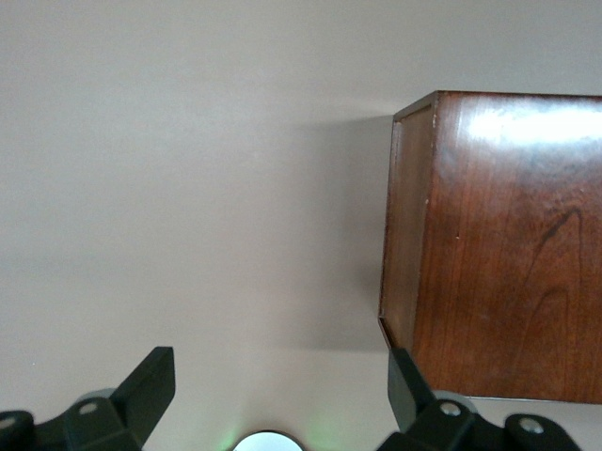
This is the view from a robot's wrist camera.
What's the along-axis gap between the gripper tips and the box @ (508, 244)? 23.1 cm.
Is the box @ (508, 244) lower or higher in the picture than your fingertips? Higher.
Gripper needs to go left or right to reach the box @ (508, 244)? Right.
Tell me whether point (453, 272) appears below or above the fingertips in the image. Above.
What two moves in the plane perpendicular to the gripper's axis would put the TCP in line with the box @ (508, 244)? 23.1 cm to the right and 2.6 cm up.
